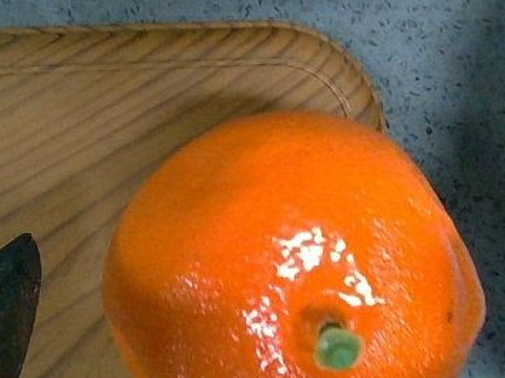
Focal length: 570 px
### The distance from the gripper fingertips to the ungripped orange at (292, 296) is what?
12 millimetres

